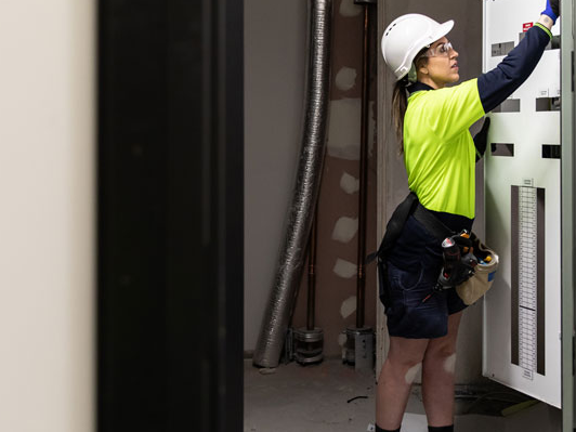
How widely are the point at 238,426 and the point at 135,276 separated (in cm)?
18

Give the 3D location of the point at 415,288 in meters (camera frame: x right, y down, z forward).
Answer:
(0.43, 0.24, 2.78)

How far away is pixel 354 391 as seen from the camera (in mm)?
4041

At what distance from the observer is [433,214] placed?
281cm

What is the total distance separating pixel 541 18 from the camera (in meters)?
2.56

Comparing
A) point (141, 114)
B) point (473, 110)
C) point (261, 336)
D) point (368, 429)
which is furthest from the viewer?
point (261, 336)

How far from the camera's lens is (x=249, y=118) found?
4.52 m

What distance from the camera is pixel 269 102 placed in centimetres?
455

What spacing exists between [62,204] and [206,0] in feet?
0.57

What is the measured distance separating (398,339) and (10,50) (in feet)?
8.03

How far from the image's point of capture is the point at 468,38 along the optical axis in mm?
3857

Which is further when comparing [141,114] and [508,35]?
[508,35]

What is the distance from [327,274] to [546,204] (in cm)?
200

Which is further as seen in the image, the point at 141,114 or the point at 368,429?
the point at 368,429

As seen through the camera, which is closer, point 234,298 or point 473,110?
point 234,298

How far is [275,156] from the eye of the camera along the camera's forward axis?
4568 millimetres

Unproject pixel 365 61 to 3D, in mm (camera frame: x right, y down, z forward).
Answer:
(415, -829, 4384)

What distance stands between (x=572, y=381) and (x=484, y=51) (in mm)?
1325

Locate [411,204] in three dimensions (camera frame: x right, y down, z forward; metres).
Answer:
(0.43, -0.04, 2.84)

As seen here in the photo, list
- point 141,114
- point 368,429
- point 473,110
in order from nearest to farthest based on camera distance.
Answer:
point 141,114 < point 473,110 < point 368,429

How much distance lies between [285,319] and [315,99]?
1.19 m

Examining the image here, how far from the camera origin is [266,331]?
4433 millimetres

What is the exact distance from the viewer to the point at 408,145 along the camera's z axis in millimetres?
2879
